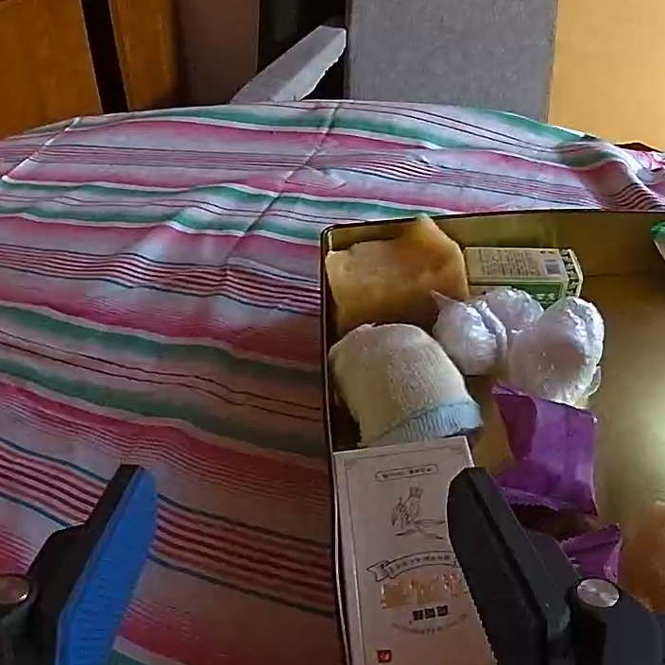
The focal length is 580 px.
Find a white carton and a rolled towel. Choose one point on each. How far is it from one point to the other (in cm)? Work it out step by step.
White carton: pixel (413, 578), depth ≈ 16.9 cm
Rolled towel: pixel (394, 384), depth ≈ 25.1 cm
Difference across the image ≈ 5.4 cm
Depth difference = 25.1 − 16.9 = 8.2 cm
Distance = √(difference across the image² + depth difference²) = √(5.4² + 8.2²) = 9.8 cm
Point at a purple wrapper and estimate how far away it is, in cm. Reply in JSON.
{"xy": [550, 446], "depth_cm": 22.1}
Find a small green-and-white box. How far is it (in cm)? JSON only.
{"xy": [521, 271], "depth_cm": 32.1}
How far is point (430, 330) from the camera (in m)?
0.300
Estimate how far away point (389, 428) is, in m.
0.241
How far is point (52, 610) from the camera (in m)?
0.072
